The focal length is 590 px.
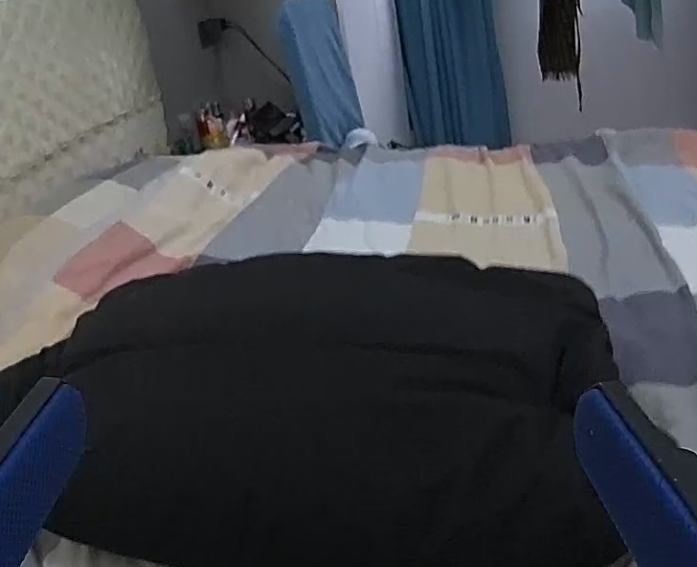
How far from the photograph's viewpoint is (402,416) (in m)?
0.355

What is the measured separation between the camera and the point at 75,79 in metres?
1.143

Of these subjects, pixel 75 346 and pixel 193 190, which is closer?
pixel 75 346

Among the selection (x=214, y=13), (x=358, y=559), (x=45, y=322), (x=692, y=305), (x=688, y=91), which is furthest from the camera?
(x=688, y=91)

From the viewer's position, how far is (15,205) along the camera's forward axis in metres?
1.019

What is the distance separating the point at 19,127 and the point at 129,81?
0.378 metres

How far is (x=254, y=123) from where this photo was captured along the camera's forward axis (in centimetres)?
163.1

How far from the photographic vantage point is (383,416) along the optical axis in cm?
35.6

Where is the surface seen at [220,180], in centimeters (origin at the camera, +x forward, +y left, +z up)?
(110.9, 24.8, 19.7)

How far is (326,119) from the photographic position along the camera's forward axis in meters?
1.460

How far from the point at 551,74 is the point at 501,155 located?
66.8 cm

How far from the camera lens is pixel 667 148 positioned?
38.83 inches

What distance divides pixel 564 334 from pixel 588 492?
154 millimetres

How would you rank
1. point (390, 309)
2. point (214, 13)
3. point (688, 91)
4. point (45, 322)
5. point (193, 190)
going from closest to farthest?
point (390, 309) < point (45, 322) < point (193, 190) < point (214, 13) < point (688, 91)

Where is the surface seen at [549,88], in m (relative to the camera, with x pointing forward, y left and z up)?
(2.330, -0.874, 0.817)

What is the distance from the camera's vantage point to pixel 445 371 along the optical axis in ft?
1.252

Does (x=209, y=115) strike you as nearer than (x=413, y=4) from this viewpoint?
Yes

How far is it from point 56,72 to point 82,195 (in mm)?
329

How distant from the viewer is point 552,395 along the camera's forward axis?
39.5cm

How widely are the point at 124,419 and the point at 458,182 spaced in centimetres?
77.6

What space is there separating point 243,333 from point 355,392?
10.4 centimetres

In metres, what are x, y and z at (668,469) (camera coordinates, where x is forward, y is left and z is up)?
(0.084, -0.053, -0.032)

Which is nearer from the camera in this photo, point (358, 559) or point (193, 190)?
point (358, 559)
